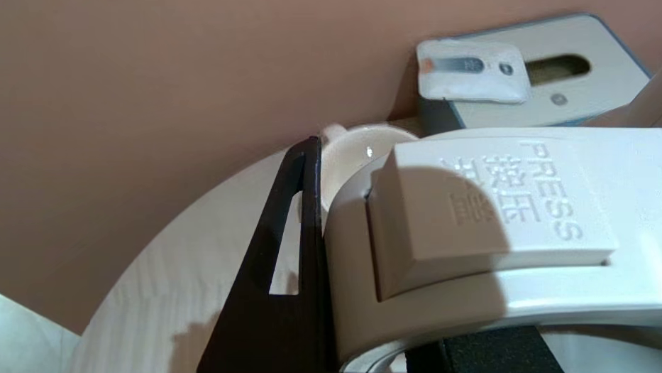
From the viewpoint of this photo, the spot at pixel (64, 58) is 34 cm away.
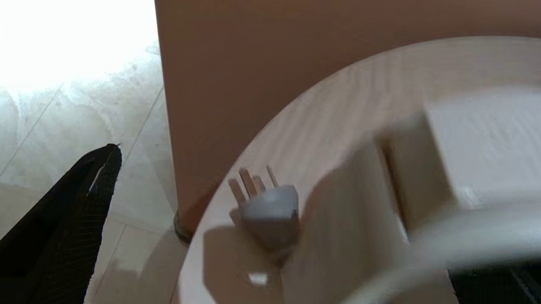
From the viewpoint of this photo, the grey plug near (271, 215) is 23 cm away.
